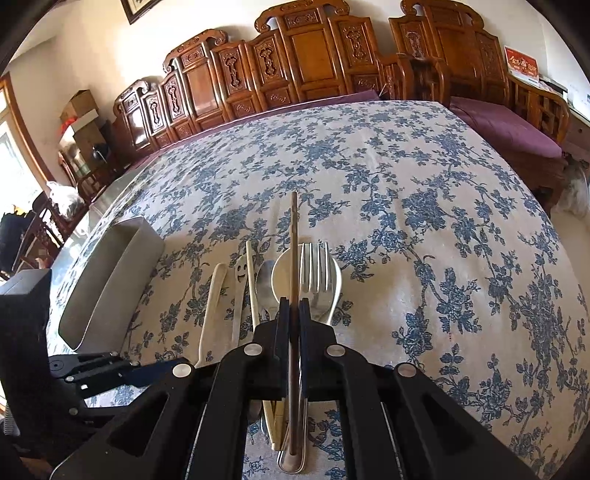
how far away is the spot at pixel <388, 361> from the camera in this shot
13.3 centimeters.
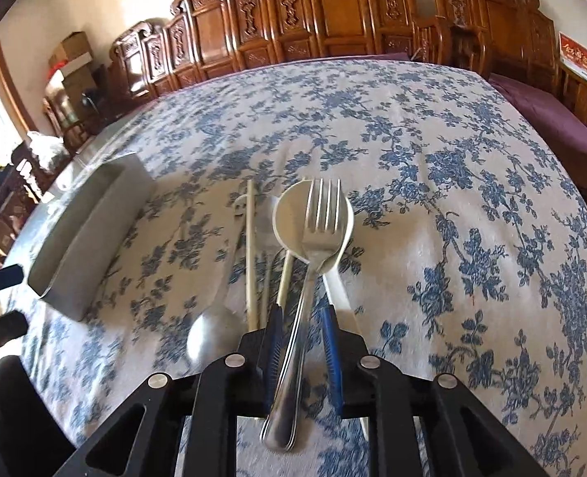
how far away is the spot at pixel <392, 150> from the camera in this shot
23.6 centimeters.
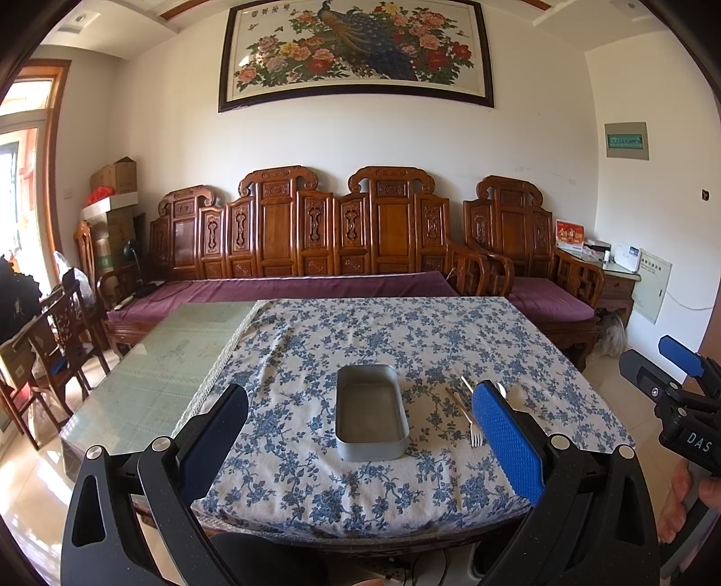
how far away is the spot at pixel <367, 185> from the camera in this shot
157.1 centimeters.
